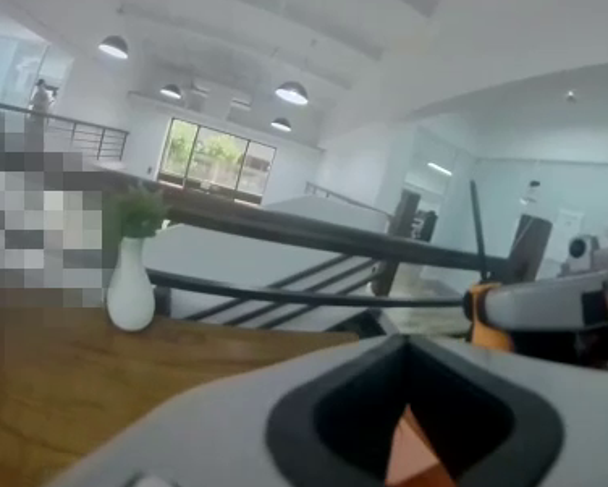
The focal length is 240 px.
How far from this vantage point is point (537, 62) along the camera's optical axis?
810 mm

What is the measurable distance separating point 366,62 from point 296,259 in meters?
4.037

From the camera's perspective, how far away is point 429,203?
393.2 cm

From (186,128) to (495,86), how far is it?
7.781 metres

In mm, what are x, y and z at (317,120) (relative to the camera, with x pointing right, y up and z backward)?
(231, 3646, -6895)

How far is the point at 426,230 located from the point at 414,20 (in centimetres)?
350.8

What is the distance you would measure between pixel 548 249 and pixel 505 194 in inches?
47.88

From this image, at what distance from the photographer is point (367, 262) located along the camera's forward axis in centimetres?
260.3

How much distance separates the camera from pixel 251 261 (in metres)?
2.290

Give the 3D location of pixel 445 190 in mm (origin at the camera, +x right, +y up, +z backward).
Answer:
(2523, 968, -3831)

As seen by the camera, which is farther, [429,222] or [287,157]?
[287,157]

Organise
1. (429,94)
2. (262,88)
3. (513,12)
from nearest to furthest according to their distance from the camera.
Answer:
(513,12) → (429,94) → (262,88)

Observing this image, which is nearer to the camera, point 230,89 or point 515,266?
point 515,266

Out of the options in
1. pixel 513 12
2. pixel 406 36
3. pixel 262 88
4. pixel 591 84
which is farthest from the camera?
pixel 262 88

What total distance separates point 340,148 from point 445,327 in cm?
476.2

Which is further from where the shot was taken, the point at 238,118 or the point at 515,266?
the point at 238,118

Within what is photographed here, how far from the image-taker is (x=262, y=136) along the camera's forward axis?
6.889m

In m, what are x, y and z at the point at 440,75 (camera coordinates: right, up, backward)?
(1.273, 1.754, -1.865)

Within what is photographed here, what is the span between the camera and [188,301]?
2.361m

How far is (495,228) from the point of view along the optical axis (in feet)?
10.045

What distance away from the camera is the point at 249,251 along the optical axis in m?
2.272

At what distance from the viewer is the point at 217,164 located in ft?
23.508

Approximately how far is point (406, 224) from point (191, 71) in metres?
7.189
